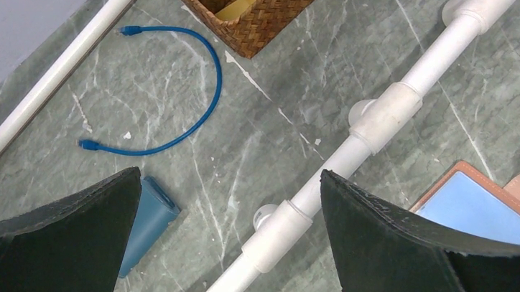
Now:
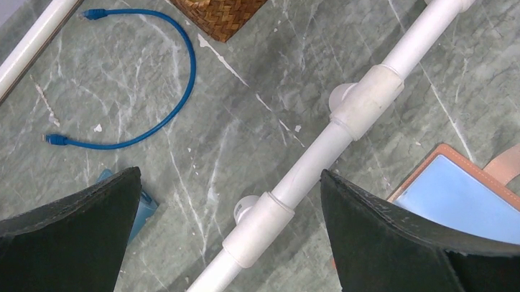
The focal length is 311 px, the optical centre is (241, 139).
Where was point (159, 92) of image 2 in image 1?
[186, 103]
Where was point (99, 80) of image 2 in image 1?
[131, 91]
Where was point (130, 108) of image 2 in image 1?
[158, 118]
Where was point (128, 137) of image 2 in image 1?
[155, 145]
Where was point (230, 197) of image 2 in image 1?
[250, 206]
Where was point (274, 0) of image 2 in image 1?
[298, 20]
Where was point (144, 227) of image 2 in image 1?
[165, 230]
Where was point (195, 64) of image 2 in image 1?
[221, 78]
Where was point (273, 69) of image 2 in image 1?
[295, 84]
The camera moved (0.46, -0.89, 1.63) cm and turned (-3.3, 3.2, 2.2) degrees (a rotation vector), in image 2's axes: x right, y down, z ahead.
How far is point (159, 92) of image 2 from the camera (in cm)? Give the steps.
In image 1: (186, 103)
Lens distortion: small
Without the rotation = (186, 103) rotated by (3.3, -3.2, -2.2) degrees = (166, 87)
Disparity in x = 166 - 159 = 7 px, too small to triangulate
Depth ~ 39.2 cm
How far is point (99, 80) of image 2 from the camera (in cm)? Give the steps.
In image 1: (131, 91)
Lens distortion: small
Without the rotation = (131, 91) rotated by (3.3, -3.2, -2.2) degrees = (108, 76)
Disparity in x = 108 - 99 = 9 px, too small to triangulate
Depth ~ 42.0 cm
